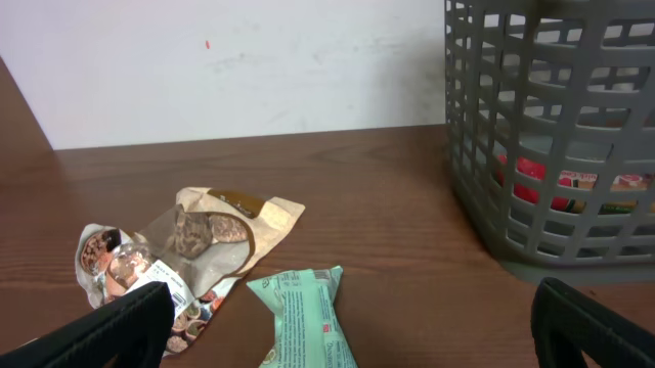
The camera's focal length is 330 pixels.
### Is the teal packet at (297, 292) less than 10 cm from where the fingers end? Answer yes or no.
No

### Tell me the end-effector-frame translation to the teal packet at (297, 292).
Left 2.4 cm, down 11.1 cm, forward 11.8 cm

